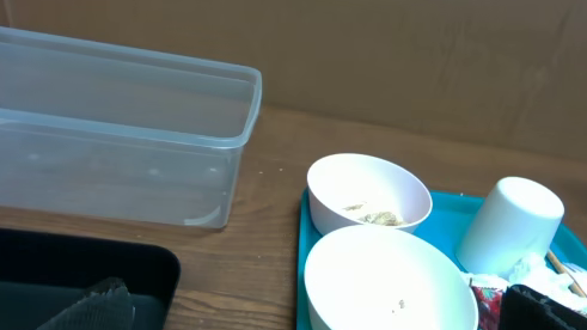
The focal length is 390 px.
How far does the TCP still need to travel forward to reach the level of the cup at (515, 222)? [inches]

That'd be 8in.

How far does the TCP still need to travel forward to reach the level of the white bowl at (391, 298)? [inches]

That'd be 6in.

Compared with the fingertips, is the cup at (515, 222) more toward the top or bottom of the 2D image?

The cup at (515, 222) is closer to the top edge than the fingertips.

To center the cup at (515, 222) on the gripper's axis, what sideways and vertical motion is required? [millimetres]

The alignment correction needed for the cup at (515, 222) in the gripper frame is 167mm to the right and 115mm down.

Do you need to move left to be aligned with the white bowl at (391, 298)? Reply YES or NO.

NO

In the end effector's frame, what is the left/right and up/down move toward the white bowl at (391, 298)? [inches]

Move the gripper 2in to the right and 6in down.

